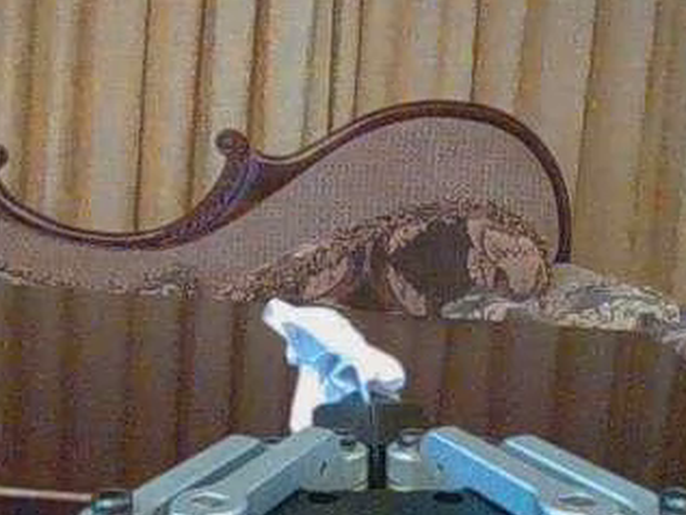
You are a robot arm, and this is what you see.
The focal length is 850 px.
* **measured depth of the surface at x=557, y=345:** 75.4 centimetres
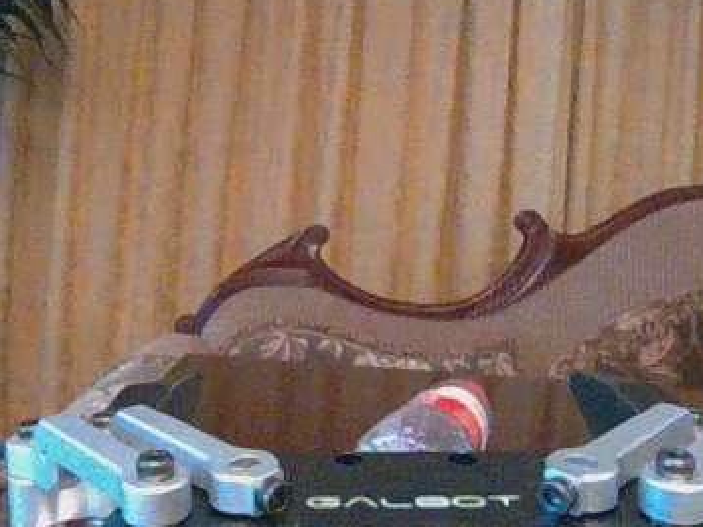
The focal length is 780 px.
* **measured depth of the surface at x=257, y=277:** 201.5 centimetres
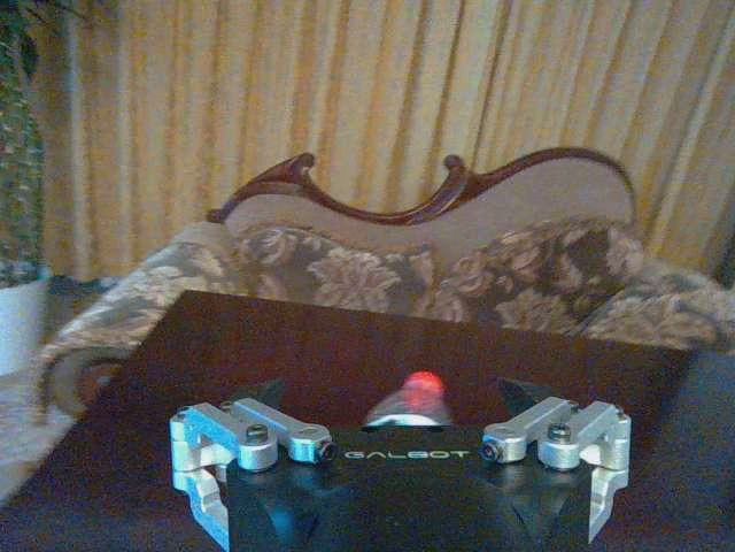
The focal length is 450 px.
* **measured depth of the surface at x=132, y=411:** 37.1 centimetres
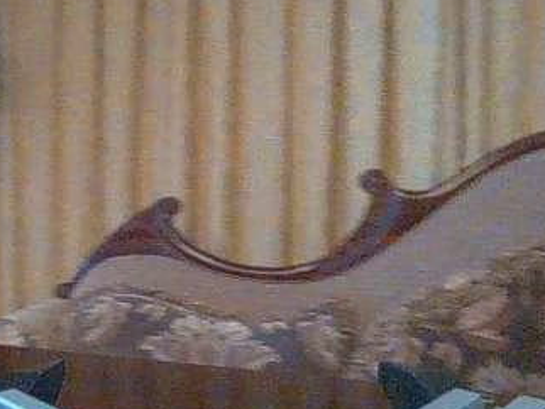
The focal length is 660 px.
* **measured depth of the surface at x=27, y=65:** 246.7 centimetres
